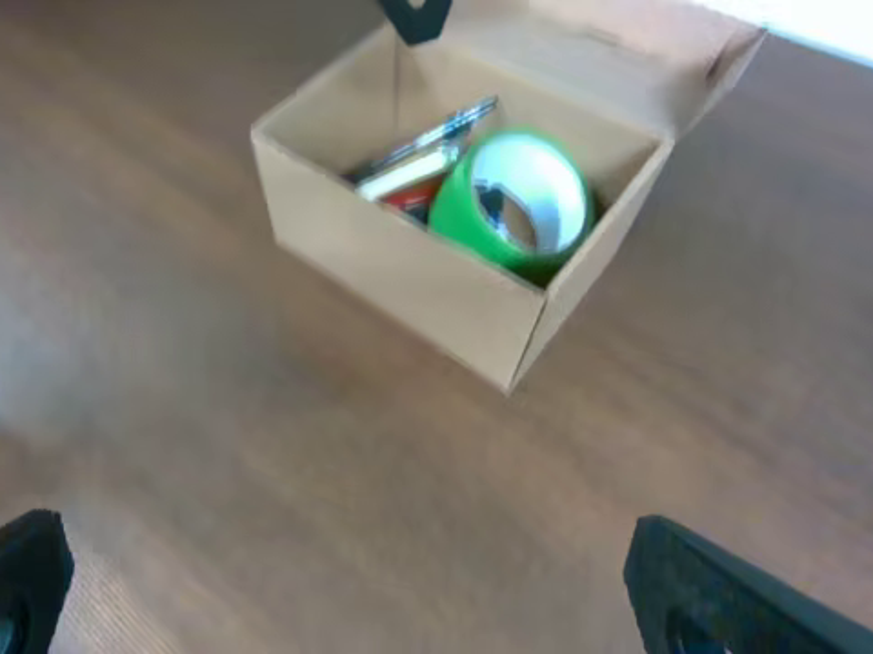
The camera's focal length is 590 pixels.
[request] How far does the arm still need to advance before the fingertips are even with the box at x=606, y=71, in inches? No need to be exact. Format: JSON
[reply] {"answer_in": 13}
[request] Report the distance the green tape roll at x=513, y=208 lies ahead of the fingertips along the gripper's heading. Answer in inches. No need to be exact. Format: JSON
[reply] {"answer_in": 13}
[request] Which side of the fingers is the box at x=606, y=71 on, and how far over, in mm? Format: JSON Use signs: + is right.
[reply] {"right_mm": 160}
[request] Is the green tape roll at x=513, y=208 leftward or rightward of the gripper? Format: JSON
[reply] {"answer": "right"}
